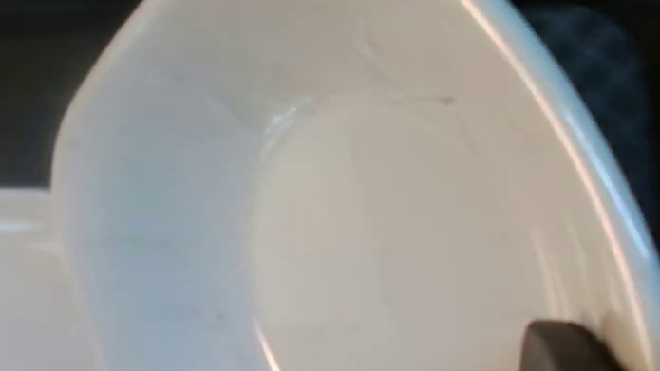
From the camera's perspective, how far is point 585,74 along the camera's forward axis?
0.829ft

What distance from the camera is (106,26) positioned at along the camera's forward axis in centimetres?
26.4

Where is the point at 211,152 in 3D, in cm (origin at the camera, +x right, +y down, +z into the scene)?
(-2.4, -0.7, 17.2)

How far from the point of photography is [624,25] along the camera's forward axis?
24.9 cm

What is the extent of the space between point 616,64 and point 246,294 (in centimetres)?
13.5

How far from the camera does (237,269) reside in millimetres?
180

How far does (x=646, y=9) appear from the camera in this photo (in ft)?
0.790

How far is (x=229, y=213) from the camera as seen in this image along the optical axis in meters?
0.177

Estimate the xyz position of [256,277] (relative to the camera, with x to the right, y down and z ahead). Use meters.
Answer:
(-0.015, 0.019, 0.178)

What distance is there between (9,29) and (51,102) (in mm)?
26

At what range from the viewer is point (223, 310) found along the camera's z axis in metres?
0.183

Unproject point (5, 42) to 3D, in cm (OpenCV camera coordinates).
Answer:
(-10.4, -4.6, 27.0)

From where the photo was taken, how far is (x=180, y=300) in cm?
18.4

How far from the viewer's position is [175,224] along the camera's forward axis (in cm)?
18.0
